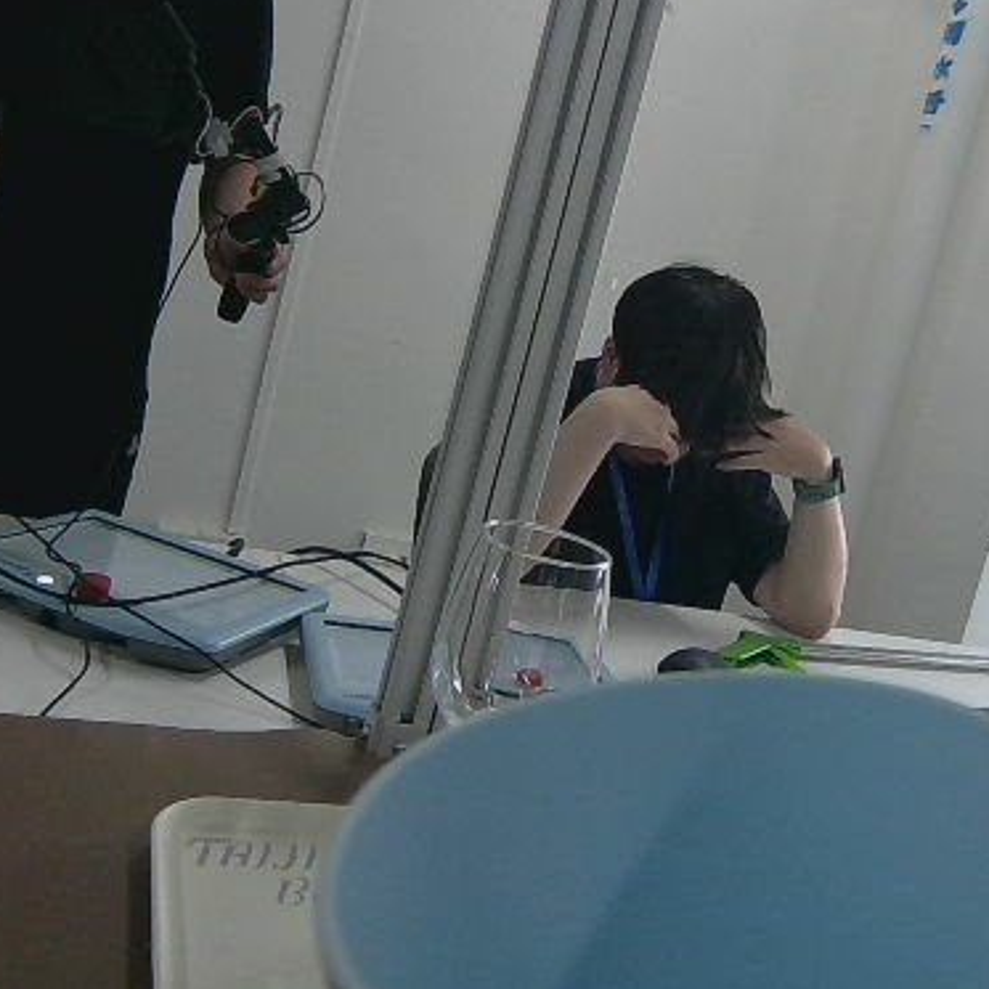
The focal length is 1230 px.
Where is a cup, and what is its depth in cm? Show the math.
Location: (521, 632)
Opposite edges: (441, 617), (605, 631)
Apparent size = √((605 − 441)² + (631 − 617)²) = 165 px
Actual size ≈ 7.4 cm
Depth = focal length × actual size ÷ apparent size = 1230 × 7.4 ÷ 165 = 55.2 cm
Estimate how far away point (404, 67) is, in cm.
254.9
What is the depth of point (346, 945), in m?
0.177
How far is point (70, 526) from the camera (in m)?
1.218
